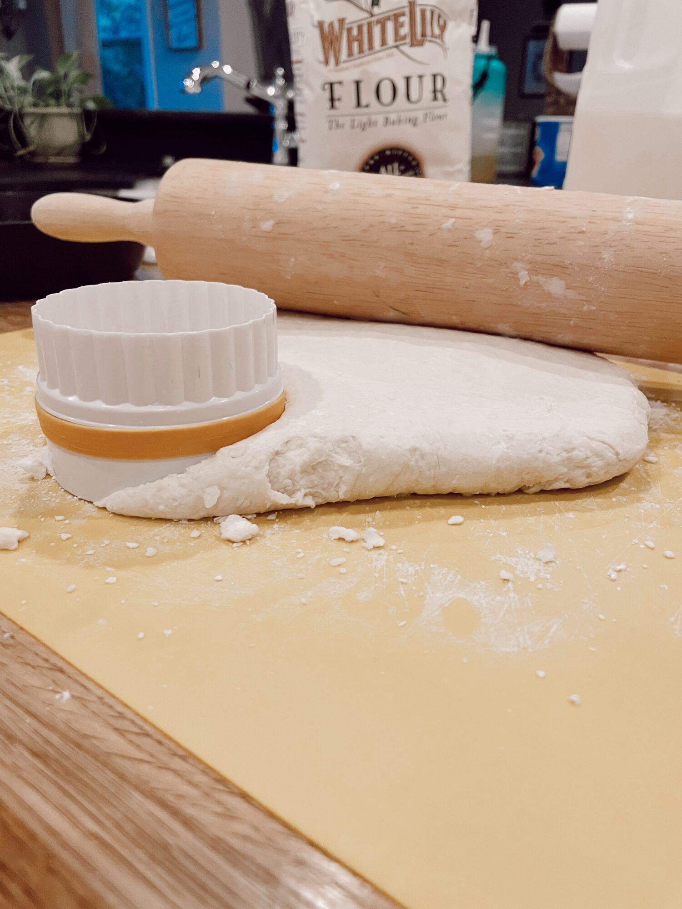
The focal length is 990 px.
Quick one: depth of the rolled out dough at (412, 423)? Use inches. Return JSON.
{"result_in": 13.0}
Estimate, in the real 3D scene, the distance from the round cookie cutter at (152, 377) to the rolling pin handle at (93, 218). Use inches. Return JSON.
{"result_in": 6.9}
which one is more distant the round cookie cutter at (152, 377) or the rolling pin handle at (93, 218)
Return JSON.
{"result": "rolling pin handle"}
